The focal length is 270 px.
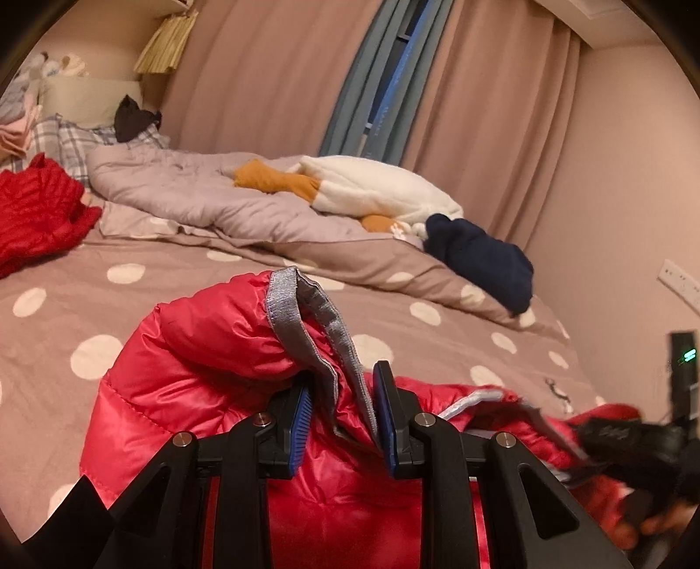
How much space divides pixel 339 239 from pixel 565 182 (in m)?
1.51

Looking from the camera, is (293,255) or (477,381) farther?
(293,255)

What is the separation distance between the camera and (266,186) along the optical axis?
2.259ft

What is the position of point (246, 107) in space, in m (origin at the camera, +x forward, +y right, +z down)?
(1.073, -0.536, -1.011)

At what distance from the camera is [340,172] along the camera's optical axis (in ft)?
2.19

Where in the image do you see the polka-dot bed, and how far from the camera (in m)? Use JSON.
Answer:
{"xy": [184, 280], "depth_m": 0.365}

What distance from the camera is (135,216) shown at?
0.48m

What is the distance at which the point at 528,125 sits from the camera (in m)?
1.02

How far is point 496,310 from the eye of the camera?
588 mm

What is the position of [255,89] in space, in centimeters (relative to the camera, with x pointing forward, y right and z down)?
(102.4, -49.0, -109.9)

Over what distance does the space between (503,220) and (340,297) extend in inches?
52.73

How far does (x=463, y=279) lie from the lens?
600 mm

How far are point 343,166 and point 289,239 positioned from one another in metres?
0.32

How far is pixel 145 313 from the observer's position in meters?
0.28

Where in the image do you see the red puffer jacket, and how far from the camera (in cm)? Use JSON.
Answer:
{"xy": [184, 377], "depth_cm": 10.3}

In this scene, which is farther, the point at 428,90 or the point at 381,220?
the point at 428,90

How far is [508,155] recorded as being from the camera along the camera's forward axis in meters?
1.14

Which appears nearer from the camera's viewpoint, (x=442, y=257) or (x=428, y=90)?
(x=442, y=257)

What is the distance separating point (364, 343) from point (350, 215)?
43.8 centimetres
